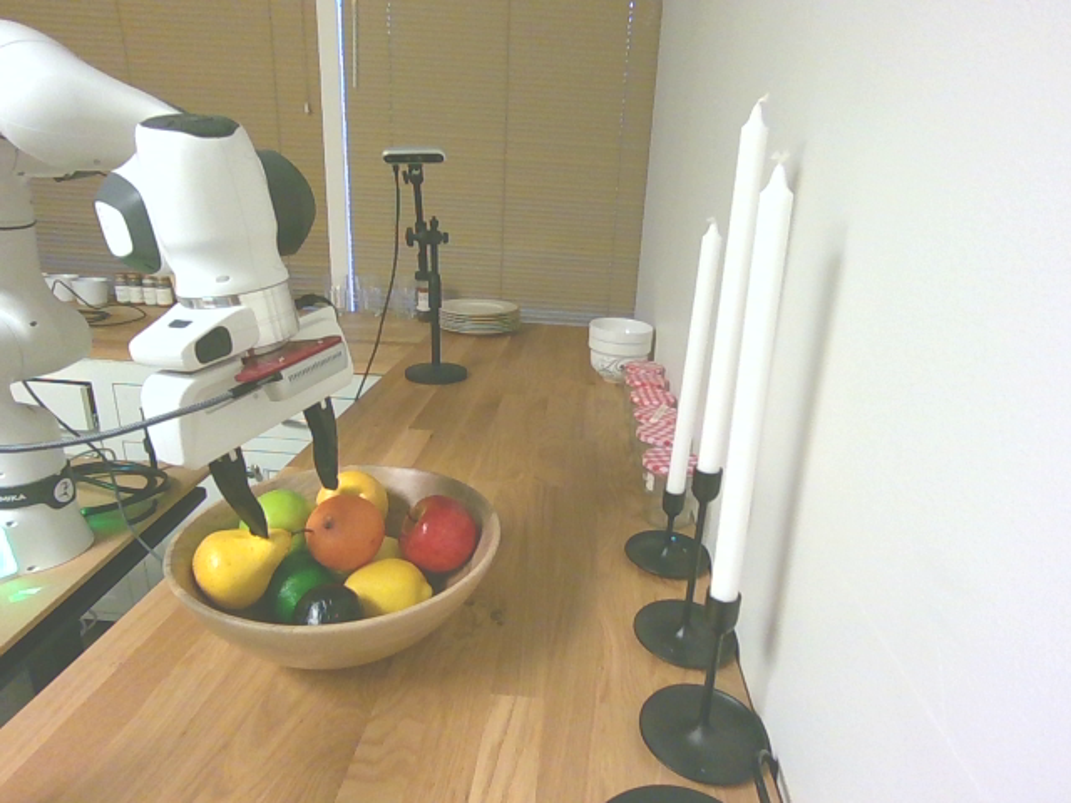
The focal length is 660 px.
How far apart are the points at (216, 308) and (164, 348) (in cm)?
5.0
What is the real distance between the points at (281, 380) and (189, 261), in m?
0.12
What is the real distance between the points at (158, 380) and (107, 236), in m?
0.16
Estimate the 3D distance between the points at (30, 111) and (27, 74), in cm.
3.4
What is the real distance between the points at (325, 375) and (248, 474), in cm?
11.5
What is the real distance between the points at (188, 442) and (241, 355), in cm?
8.3
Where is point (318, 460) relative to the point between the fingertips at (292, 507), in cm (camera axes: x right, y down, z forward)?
2.0, -4.3, 1.9
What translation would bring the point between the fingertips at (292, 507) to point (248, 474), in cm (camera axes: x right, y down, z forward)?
-1.5, -3.9, -6.2
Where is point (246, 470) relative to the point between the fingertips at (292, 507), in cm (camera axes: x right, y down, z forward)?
-1.5, -4.2, -6.4
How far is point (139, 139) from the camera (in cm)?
48.4
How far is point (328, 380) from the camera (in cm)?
63.2
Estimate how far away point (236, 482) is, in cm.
56.1
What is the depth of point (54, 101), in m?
0.63
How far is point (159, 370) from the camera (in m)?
0.50
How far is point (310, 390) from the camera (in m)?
0.61
